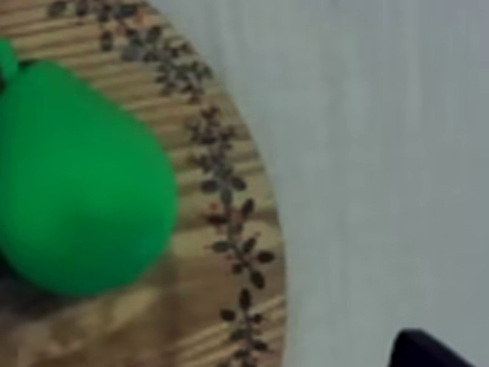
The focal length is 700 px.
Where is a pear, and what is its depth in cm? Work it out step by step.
Position in the image: (80, 191)
Edges: (73, 295), (87, 85)
Size in the image = sqrt((87 - 73)^2 + (295 - 85)^2) = 210 px
Physical size: about 7.7 cm
Depth = focal length * physical size / size in the image = 700 * 7.7 / 210 = 25.7 cm
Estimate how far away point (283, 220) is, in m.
0.336
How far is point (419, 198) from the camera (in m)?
0.368
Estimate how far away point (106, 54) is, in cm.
28.4
